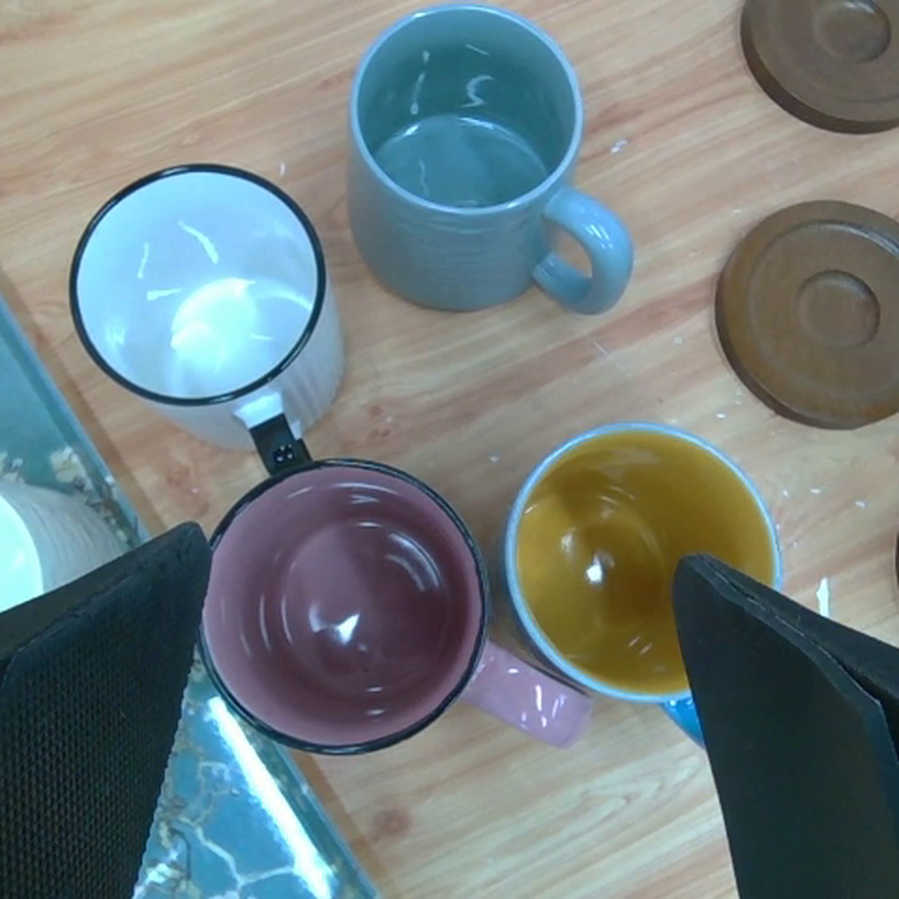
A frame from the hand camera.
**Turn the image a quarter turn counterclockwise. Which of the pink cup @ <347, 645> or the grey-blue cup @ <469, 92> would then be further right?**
the pink cup

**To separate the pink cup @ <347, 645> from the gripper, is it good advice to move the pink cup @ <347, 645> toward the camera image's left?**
yes

